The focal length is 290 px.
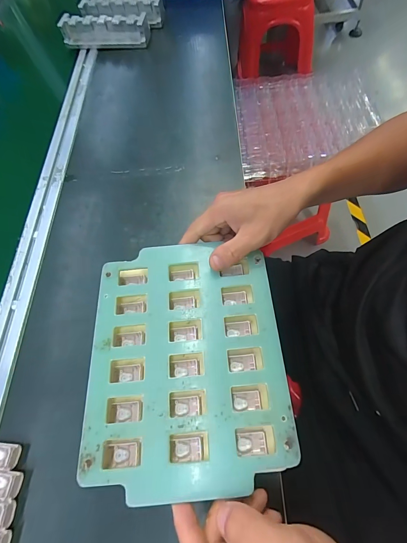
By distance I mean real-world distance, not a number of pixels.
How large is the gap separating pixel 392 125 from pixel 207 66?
1.354 feet

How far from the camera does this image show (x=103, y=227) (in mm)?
429

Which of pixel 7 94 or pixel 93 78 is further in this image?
pixel 7 94

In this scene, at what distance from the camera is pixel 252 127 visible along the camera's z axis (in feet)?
2.60

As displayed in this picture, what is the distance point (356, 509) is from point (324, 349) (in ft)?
0.57

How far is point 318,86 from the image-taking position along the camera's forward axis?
82.4cm

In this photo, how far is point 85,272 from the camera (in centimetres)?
40.4

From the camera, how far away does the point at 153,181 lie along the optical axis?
460mm

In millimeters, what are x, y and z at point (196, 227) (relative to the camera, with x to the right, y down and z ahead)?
(-7, -49, 316)

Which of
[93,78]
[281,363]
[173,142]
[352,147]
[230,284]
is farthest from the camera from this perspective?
[93,78]

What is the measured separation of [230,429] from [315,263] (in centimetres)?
30.7

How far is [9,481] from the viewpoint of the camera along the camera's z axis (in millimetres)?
303

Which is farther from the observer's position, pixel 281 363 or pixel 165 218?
pixel 165 218

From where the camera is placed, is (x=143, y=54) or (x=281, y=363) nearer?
(x=281, y=363)

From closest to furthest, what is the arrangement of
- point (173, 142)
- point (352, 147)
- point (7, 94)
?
point (352, 147) < point (173, 142) < point (7, 94)

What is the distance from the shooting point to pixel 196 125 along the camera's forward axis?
500 mm

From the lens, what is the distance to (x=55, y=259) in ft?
1.36

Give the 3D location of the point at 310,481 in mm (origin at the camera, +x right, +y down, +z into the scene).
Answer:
(127, 246, 351)

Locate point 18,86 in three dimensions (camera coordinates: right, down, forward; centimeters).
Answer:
(-59.0, -59.0, 91.2)

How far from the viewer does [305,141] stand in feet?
2.42

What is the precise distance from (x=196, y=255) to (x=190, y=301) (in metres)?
0.05

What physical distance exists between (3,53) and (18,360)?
101.0 centimetres

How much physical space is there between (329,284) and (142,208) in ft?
1.00
